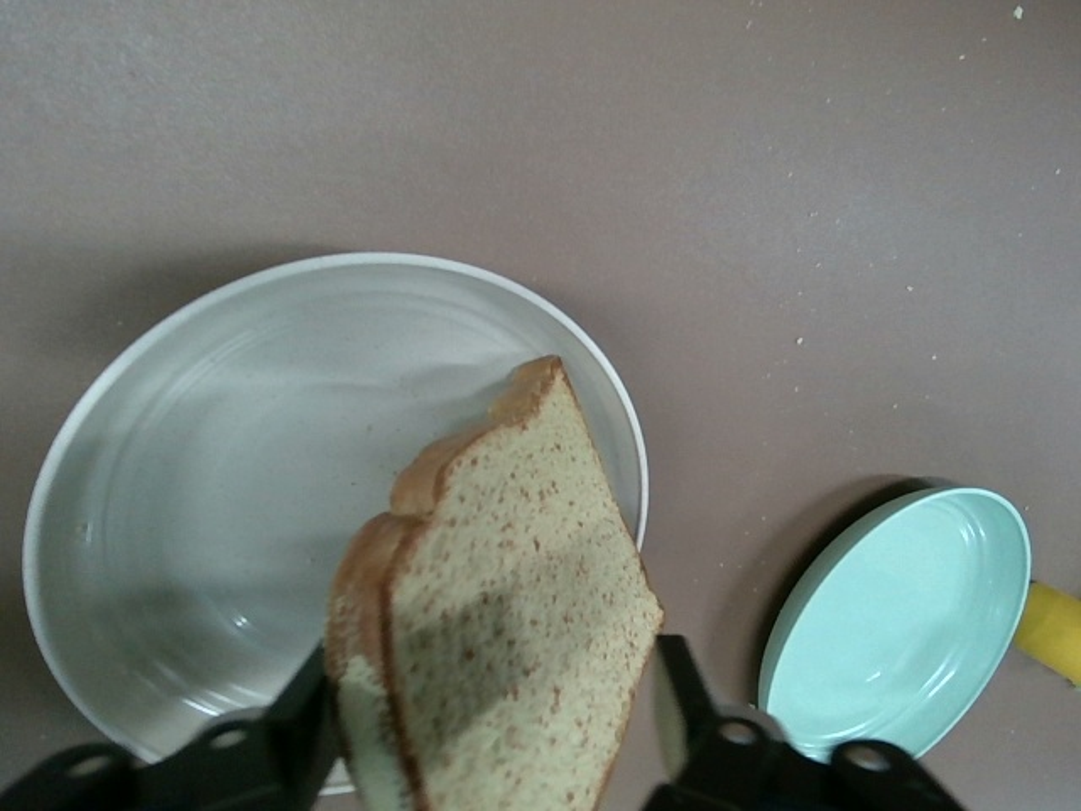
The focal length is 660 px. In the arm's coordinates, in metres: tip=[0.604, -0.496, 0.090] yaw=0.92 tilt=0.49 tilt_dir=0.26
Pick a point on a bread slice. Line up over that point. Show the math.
Bread slice: at (494, 624)
Going straight down, the gripper lands at: (505, 660)
Error right in the image ≈ -0.008 m
Error up in the image ≈ 0.027 m
Image right, in the arm's axes = (cos(yaw), sin(yaw)) = (cos(0.92), sin(0.92)) = (0.606, 0.796)
Image up, in the arm's axes = (-sin(yaw), cos(yaw)) = (-0.796, 0.606)
Move = error right × image right + error up × image up = -0.008 × (0.606, 0.796) + 0.027 × (-0.796, 0.606) = (-0.026, 0.010) m
Goal = tip + move = (0.604, -0.496) + (-0.026, 0.010) = (0.578, -0.486) m
Distance to move = √((-0.026)² + 0.010²) = 0.028 m
Already lined up (within 0.02 m)? 0.028 ≥ 0.02, so no
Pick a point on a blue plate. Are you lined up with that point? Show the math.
Blue plate: at (890, 634)
Going straight down, the gripper lands at: (505, 660)
Error right in the image ≈ 0.275 m
Error up in the image ≈ -0.159 m, after correcting for the viewing angle (in raw pixels, the point is above the landing spot)
Image right, in the arm's axes = (cos(yaw), sin(yaw)) = (cos(0.92), sin(0.92)) = (0.606, 0.796)
Image up, in the arm's axes = (-sin(yaw), cos(yaw)) = (-0.796, 0.606)
Move = error right × image right + error up × image up = 0.275 × (0.606, 0.796) + (-0.159) × (-0.796, 0.606) = (0.293, 0.123) m
Goal = tip + move = (0.604, -0.496) + (0.293, 0.123) = (0.897, -0.373) m
Distance to move = √(0.293² + 0.123²) = 0.318 m
Lined up (within 0.02 m)? 0.318 ≥ 0.02, so no
